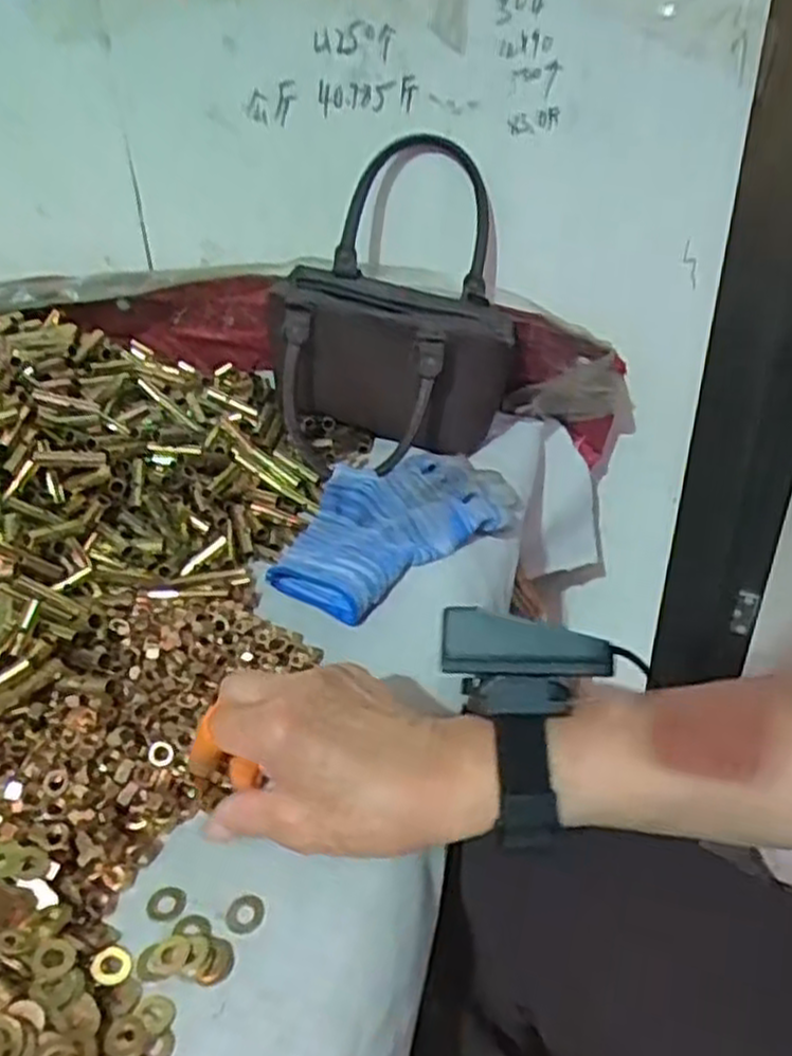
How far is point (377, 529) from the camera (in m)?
0.536
